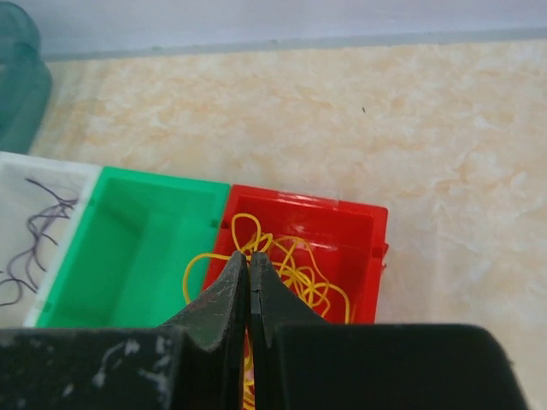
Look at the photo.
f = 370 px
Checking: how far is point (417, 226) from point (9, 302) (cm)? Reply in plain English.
Measured point to point, point (417, 226) and point (9, 302) are 40 centimeters apart.
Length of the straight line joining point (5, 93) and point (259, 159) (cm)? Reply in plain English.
From point (5, 93) to point (259, 159) it is 28 centimeters.
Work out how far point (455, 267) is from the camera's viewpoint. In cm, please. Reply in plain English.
The depth of point (455, 267) is 32 centimeters.
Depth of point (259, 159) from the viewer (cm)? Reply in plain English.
In camera coordinates, point (259, 159) has a depth of 39 centimeters.
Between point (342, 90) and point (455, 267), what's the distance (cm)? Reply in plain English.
The distance of point (342, 90) from point (455, 267) is about 22 centimeters.
